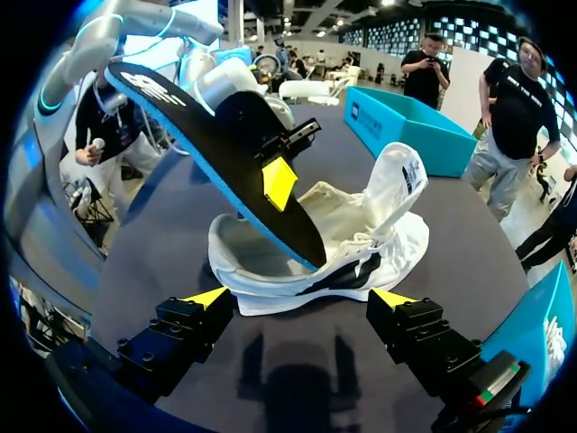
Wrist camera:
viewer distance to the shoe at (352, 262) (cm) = 18
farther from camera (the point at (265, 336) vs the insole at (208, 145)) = point at (265, 336)
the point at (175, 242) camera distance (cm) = 27
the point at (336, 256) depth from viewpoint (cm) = 15
